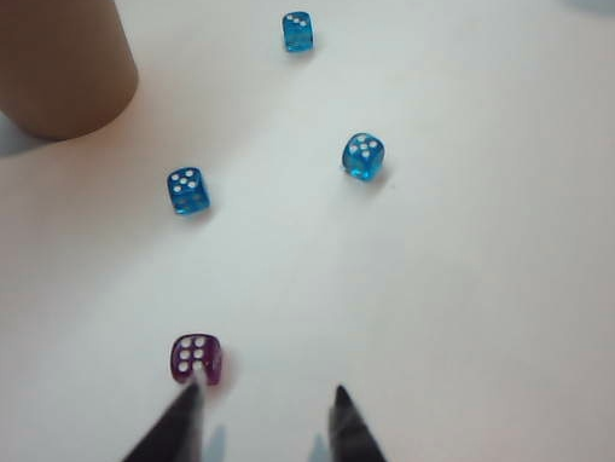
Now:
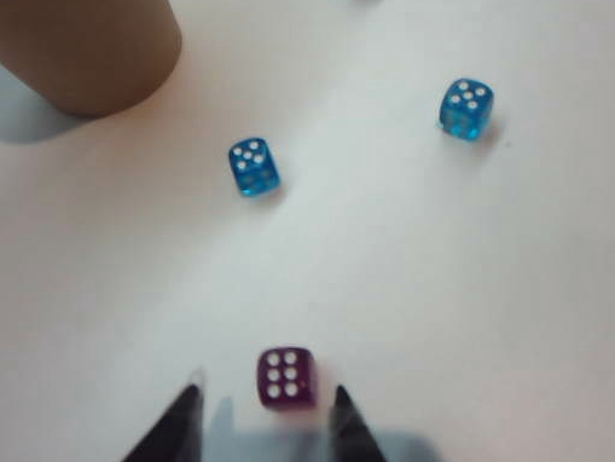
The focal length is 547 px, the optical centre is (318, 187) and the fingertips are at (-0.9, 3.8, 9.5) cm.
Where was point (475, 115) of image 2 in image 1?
[368, 162]
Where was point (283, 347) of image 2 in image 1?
[195, 334]
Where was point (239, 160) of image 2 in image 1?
[176, 184]
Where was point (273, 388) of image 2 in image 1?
[183, 365]
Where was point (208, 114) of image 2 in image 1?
[154, 144]
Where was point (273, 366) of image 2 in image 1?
[185, 348]
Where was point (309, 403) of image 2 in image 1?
[212, 378]
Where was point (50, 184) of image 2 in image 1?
[11, 194]
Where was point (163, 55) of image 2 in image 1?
[120, 92]
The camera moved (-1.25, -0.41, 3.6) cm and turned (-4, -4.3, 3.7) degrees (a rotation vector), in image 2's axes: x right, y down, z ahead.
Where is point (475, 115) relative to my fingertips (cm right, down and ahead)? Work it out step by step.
In image 1: (368, 162)
Lens distortion: small
Corrected for the turn = (368, 162) rotated by (4, 4.3, -3.7) degrees = (407, 119)
Parallax in x = 407 - 475 = -68 px
Pixels from centre = 407 - 318 = 89 px
Depth = (focal length × move right - pixels from centre × move ahead) / parallax = (547 × (-1.25) - 89 × 3.6) / (-68) = (-683.75 - 320.4) / (-68) = -1004.15 / (-68) = 14.8 cm
Right of the camera = (x - centre x) × depth / focal length = (475 - 318) × 14.8 / 547 = 4.2 cm
Down from the camera = (y - centre y) × depth / focal length = (115 - 187) × 14.8 / 547 = -1.9 cm
Offset = (right, down, depth) - fingertips = (4.2, -1.9, 14.8) - (-0.9, 3.8, 9.5) = (5.1, -5.7, 5.3) cm
If I closed now, would that point be between the fingertips? no
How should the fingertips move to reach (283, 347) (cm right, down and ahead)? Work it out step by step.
In image 1: (195, 334)
Lens distortion: small
Corrected for the turn = (195, 334) rotated by (4, 4.3, -3.7) degrees = (247, 298)
Parallax in y = 298 - 347 = -49 px
Pixels from centre = 298 - 187 = 111 px
Depth = (focal length × move down - pixels from centre × move ahead) / parallax = (547 × (-0.41) - 111 × 3.6) / (-49) = (-224.27 - 399.6) / (-49) = -623.87 / (-49) = 12.7 cm
Right of the camera = (x - centre x) × depth / focal length = (283 - 318) × 12.7 / 547 = -0.8 cm
Down from the camera = (y - centre y) × depth / focal length = (347 - 187) × 12.7 / 547 = 3.7 cm
Offset = (right, down, depth) - fingertips = (-0.8, 3.7, 12.7) - (-0.9, 3.8, 9.5) = (0.1, -0.1, 3.2) cm
If I closed now, would that point be between the fingertips? no
